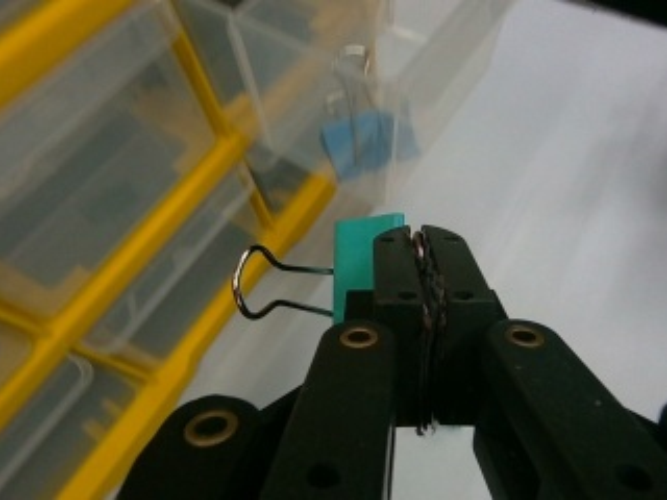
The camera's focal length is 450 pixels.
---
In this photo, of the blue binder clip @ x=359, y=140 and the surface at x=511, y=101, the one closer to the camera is the blue binder clip @ x=359, y=140.
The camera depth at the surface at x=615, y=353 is 28.1 centimeters.
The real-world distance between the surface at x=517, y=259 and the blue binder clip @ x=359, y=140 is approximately 19.3 centimeters.
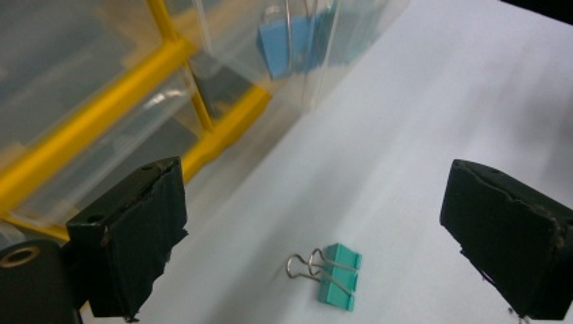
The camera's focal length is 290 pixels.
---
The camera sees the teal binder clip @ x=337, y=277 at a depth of 20.9 centimeters.
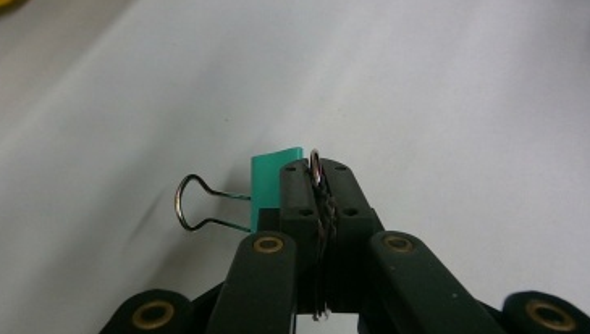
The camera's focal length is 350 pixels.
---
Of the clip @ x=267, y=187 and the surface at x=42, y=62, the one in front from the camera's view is the clip @ x=267, y=187.
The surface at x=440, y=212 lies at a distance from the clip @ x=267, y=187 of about 8.8 centimeters.
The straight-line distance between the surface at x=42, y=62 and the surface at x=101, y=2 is 3.8 centimeters.
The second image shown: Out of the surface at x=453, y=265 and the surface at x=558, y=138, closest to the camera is the surface at x=453, y=265.
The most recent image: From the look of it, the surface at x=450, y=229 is 16.1 centimeters from the camera.
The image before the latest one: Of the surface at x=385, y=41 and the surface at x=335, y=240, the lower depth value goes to the surface at x=335, y=240.
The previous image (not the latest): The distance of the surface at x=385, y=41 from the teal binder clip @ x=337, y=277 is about 26.8 centimeters.
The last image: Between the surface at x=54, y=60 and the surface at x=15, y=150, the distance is 4.2 centimeters.
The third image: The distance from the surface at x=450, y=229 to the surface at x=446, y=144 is 4.2 centimeters.
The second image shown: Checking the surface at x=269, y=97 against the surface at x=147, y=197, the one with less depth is the surface at x=147, y=197.
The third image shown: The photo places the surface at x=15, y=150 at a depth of 13.3 centimeters.
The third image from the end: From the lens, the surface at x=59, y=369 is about 20.7 centimeters away.
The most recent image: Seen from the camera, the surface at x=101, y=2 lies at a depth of 15.9 centimeters.
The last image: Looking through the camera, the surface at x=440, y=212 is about 16.3 centimeters away.
